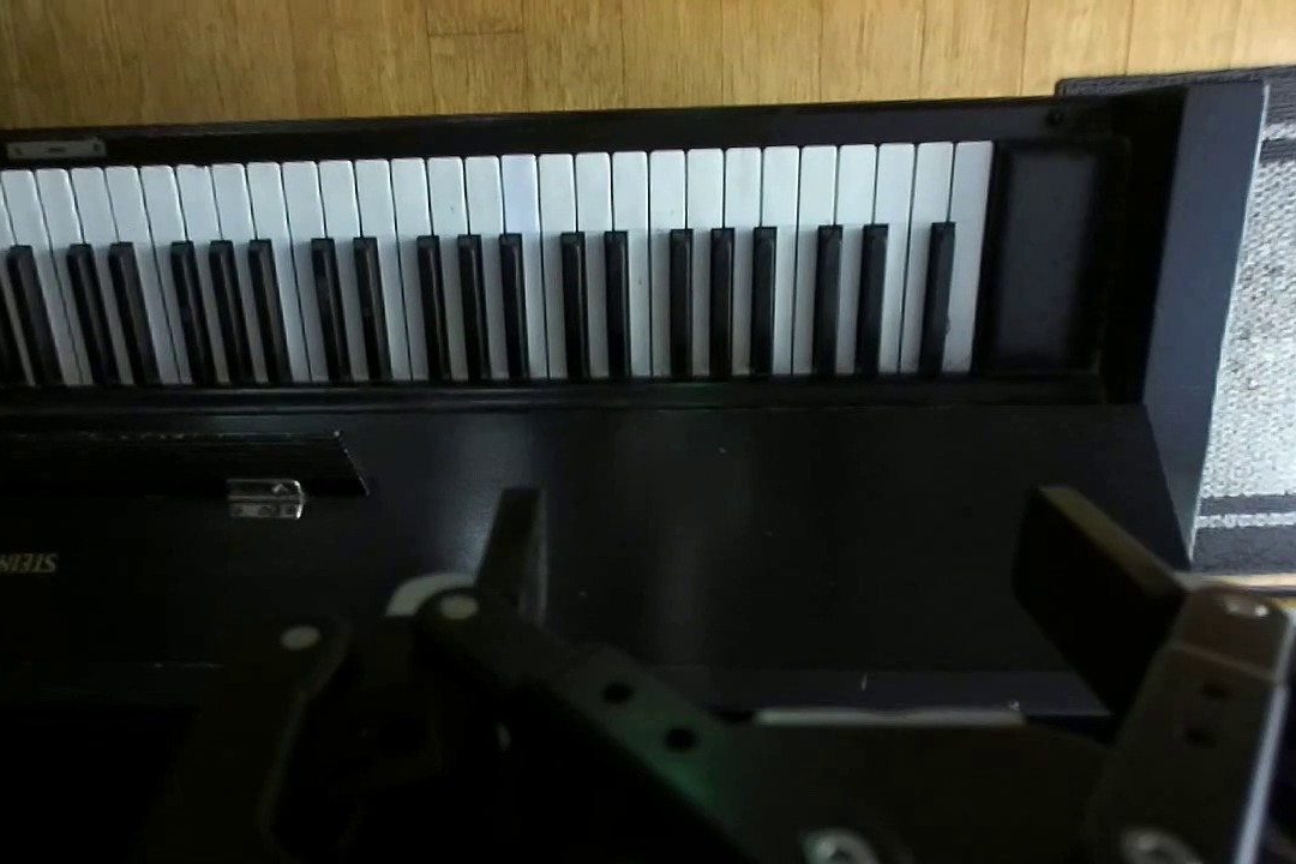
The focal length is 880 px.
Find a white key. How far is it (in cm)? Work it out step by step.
Pixel: (972, 154)
Endpoints: (951, 372), (975, 142)
Apparent size = √((975 − 951)² + (372 − 142)²) = 231 px
Physical size ≈ 14.4 cm
Depth = focal length × physical size / apparent size = 880 × 14.4 / 231 = 54.9 cm
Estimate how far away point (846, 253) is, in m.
0.561
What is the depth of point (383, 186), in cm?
56.5
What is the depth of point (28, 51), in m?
1.250
